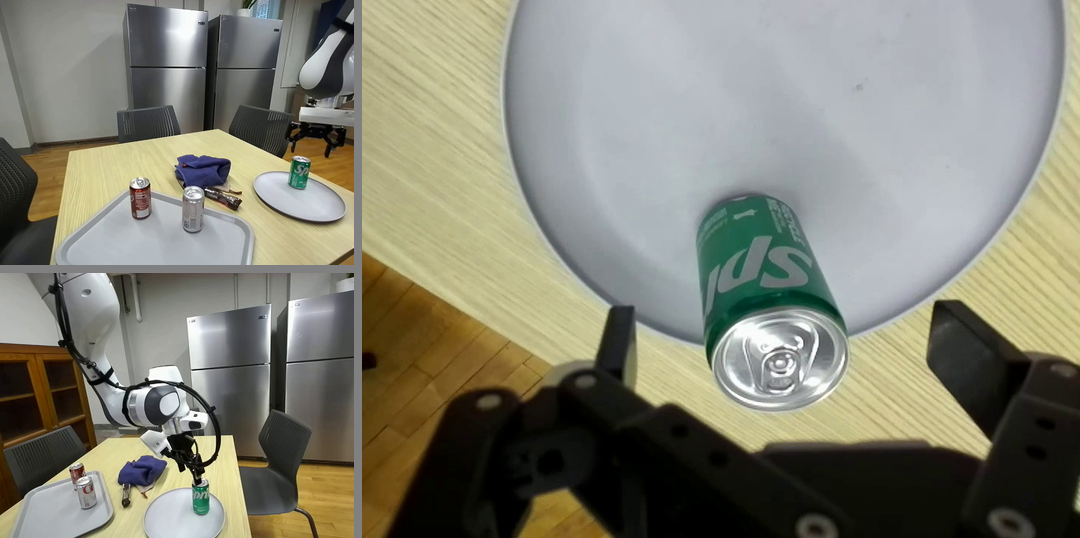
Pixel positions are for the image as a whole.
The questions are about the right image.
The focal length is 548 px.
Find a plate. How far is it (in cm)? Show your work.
Pixel: (644, 83)
Edge pixels: (514, 171), (1036, 171)
Size in the image = 1036 - 514 = 522 px
Physical size: about 26.2 cm
Depth = focal length * physical size / size in the image = 548 * 26.2 / 522 = 27.5 cm
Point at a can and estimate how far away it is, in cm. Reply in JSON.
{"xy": [761, 261], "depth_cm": 22.4}
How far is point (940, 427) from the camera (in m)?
0.371
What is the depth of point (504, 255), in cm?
30.6
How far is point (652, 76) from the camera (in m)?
0.259
